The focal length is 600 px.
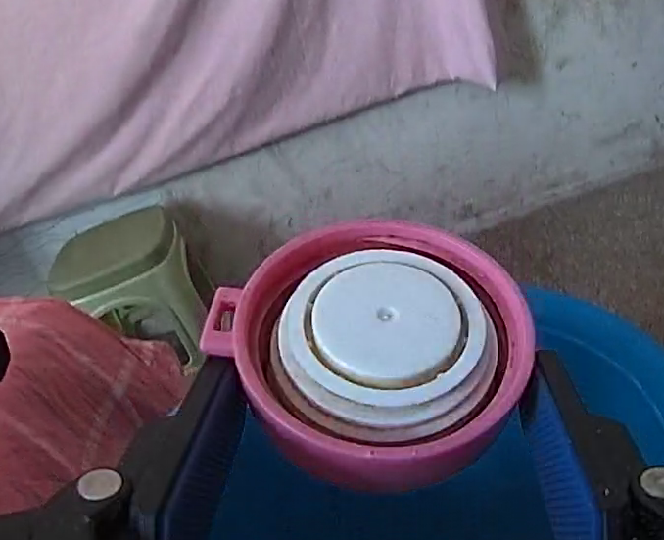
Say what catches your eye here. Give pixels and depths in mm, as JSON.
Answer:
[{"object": "pink round lid", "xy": [387, 456], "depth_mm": 99}]

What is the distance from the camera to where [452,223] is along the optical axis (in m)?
1.258

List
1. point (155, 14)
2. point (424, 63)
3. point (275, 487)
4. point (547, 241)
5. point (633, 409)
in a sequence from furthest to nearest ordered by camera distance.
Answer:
point (547, 241), point (424, 63), point (155, 14), point (275, 487), point (633, 409)

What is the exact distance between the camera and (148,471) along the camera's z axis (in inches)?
3.38

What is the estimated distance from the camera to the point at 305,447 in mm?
102

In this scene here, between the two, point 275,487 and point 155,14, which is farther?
point 155,14

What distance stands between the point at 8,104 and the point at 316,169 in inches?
24.09

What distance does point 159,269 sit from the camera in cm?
92.6

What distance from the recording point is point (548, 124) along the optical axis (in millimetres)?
1175

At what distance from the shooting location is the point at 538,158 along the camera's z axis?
1.211 m

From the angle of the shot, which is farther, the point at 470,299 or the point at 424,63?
the point at 424,63

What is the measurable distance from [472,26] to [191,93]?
19.89 inches

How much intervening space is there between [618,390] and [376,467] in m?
0.201

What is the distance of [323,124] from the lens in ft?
3.657

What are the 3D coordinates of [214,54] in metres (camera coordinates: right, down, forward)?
(-0.206, -0.367, 0.977)

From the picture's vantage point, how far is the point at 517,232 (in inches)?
48.27

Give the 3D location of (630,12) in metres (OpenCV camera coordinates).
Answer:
(0.627, -0.537, 1.073)

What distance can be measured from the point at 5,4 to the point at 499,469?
105.4 centimetres
